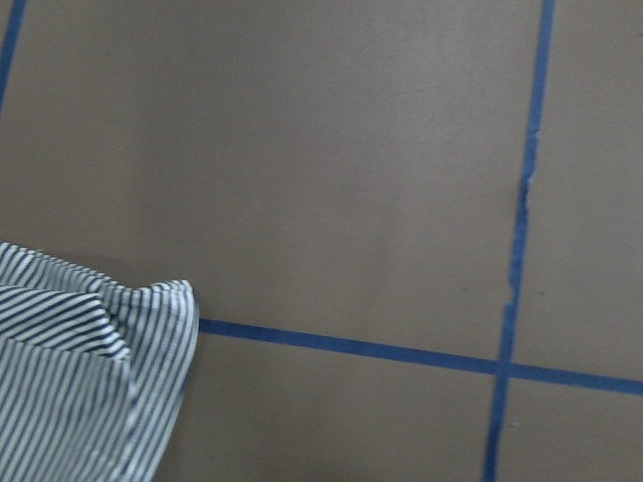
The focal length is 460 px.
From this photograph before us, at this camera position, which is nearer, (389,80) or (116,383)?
(116,383)

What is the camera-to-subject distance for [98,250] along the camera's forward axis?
1.086 feet

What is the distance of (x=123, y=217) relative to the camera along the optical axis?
33.4cm

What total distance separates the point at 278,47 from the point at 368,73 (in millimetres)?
70

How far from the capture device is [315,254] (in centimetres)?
33.5

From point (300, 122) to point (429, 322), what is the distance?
0.571 feet

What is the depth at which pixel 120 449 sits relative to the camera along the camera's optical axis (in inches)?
12.21

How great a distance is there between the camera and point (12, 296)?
0.32m

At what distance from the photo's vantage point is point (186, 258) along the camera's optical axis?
1.089 feet

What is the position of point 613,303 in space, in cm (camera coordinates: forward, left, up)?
(33.5, -21.0, -4.6)

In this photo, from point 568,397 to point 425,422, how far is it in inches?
4.05

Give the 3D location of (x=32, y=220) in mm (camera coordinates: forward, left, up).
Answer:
(332, 208, 14)

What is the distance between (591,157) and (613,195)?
0.107 feet

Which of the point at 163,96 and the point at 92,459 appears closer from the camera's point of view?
the point at 92,459

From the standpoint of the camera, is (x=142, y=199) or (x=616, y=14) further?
(x=616, y=14)

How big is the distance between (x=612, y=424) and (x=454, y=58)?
0.29 metres

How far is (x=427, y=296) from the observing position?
1.093ft

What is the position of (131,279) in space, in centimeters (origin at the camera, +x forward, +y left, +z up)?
(33.0, 13.6, -2.8)

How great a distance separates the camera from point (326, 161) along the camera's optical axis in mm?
342

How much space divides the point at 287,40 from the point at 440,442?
0.31 m

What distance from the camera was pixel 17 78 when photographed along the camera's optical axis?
0.34 meters
